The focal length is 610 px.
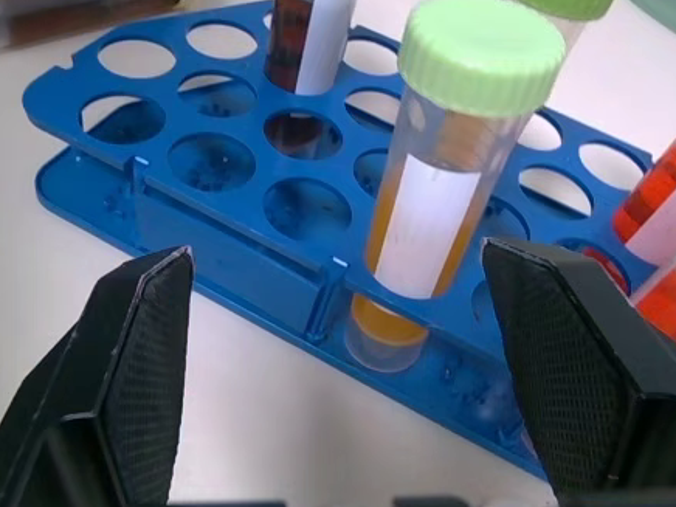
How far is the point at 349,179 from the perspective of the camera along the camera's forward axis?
0.199 meters

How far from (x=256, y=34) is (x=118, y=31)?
56 mm

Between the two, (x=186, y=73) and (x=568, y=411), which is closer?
(x=568, y=411)

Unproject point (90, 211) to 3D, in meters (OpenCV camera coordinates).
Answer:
(-0.088, -0.015, 0.212)

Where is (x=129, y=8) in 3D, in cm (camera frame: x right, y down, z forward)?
(-10.1, -11.9, 29.1)

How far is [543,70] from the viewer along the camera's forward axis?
0.402 ft

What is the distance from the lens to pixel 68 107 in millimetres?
189

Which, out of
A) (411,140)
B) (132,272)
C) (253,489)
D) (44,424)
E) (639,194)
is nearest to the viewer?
(44,424)

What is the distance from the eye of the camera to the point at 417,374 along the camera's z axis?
20.5 centimetres

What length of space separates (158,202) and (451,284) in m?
0.091

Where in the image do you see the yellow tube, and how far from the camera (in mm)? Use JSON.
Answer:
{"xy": [448, 177], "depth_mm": 141}

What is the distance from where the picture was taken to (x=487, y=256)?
116 mm

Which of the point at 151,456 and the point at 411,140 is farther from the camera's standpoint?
the point at 411,140

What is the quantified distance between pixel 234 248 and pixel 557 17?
112mm

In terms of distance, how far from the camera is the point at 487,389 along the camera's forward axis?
0.674 feet

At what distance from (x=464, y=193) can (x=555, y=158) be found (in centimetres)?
11.2

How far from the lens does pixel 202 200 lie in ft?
0.581

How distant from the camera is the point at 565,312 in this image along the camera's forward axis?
0.256 ft
